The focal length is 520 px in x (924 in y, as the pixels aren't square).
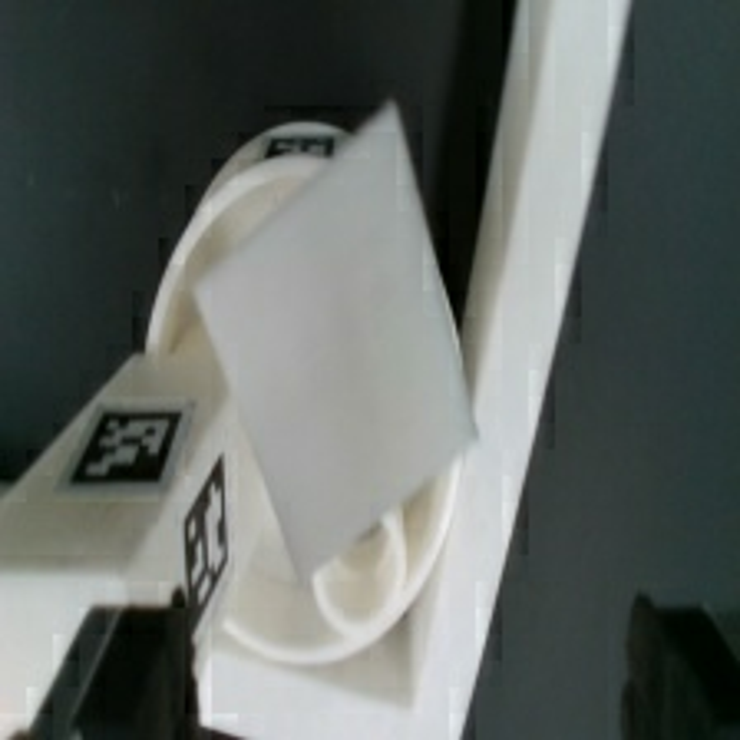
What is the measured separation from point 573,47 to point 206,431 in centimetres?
11.2

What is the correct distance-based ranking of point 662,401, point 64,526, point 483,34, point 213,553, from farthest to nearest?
1. point 662,401
2. point 483,34
3. point 213,553
4. point 64,526

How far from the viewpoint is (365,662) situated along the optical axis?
0.194m

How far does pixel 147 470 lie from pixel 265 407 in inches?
2.01

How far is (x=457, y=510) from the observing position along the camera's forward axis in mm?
171

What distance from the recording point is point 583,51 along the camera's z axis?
14.1cm

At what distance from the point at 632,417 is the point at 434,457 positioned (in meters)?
0.144

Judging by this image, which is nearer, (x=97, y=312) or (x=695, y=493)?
(x=97, y=312)

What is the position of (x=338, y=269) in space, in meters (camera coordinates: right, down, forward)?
(-0.006, -0.008, 0.081)

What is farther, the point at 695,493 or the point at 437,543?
the point at 695,493

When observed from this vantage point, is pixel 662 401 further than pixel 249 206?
Yes

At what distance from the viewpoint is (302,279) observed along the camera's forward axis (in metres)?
0.081

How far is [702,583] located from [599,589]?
0.044 metres

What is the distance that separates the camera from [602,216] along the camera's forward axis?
184mm

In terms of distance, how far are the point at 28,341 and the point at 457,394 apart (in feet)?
0.548

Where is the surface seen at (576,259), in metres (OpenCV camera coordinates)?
(0.072, -0.021, 0.187)

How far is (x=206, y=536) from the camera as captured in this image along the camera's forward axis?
13.3cm

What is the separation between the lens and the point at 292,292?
0.266 ft

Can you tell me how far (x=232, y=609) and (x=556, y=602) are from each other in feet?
0.431

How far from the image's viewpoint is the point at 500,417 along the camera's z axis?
164 millimetres

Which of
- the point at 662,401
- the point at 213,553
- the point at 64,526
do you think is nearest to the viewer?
the point at 64,526

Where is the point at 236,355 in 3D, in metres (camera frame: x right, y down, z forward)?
(-0.022, -0.001, 0.082)

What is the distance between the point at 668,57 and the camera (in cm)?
17.3
